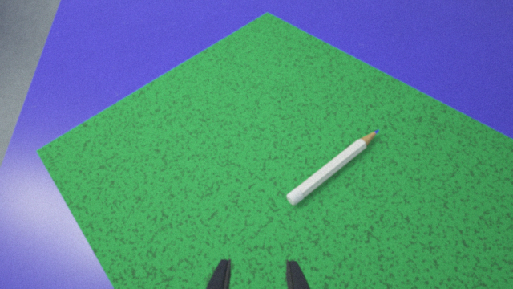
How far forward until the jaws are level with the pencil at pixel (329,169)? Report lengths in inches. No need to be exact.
4 in

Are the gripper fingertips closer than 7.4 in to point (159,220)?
yes

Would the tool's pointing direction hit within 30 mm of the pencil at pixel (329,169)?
no

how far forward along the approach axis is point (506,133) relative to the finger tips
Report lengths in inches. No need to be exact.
6 in

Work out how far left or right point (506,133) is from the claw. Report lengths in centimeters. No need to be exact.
right: 24 cm

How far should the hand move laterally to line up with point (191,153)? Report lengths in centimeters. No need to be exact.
left: 7 cm

